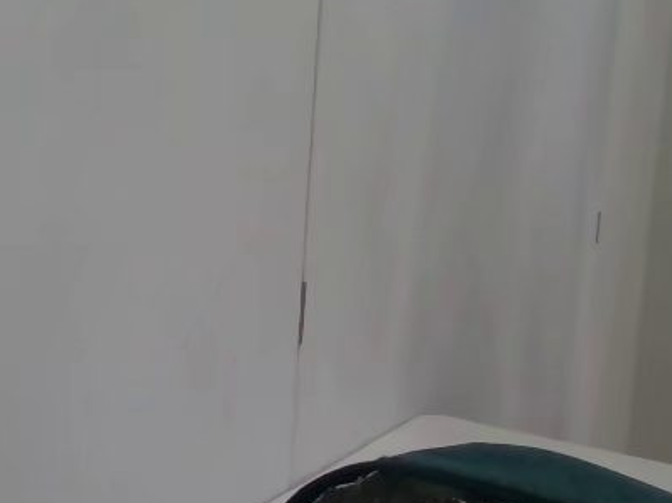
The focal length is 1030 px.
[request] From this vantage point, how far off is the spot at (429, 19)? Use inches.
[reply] 30.7in or so.
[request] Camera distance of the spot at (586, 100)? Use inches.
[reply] The camera is 46.4in from the spot at (586, 100).
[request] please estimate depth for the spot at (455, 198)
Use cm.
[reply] The depth is 87.0cm.
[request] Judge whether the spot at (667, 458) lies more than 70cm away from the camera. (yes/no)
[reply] Yes
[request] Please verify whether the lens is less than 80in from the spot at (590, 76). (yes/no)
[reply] Yes
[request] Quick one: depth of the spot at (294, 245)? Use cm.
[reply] I'd estimate 64.9cm.
